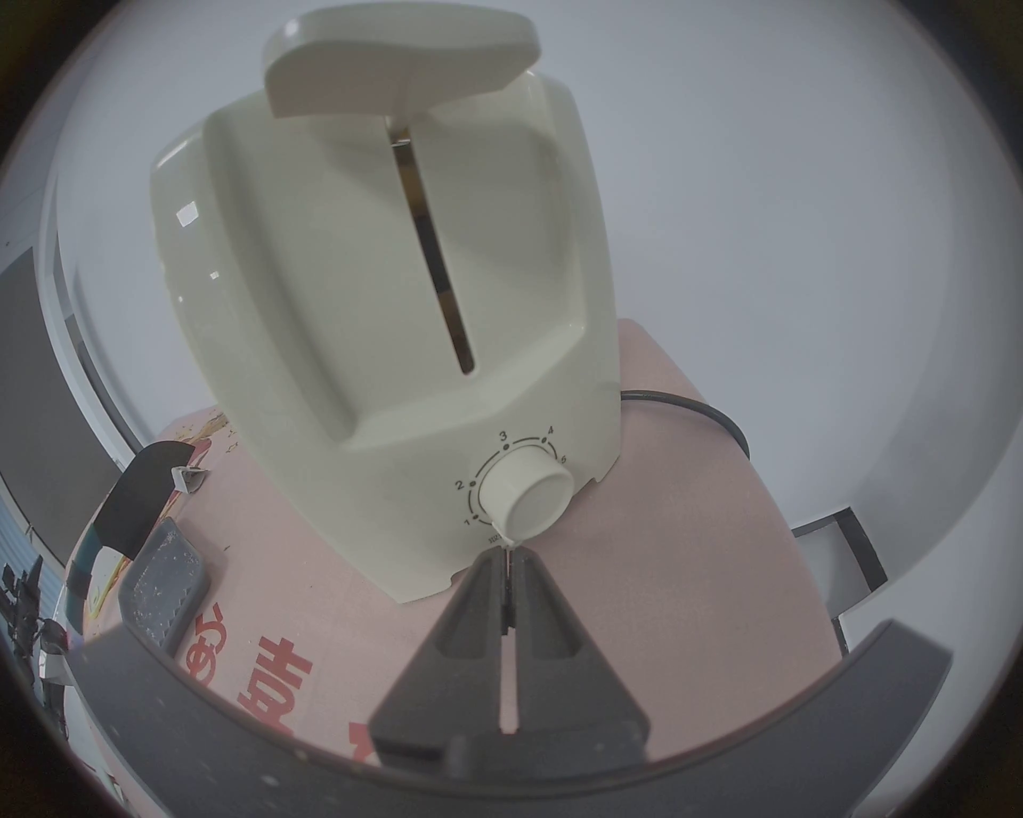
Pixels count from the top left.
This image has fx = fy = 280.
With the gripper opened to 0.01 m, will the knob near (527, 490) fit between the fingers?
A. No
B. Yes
A
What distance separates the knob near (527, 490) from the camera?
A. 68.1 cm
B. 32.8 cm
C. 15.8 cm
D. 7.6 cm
D
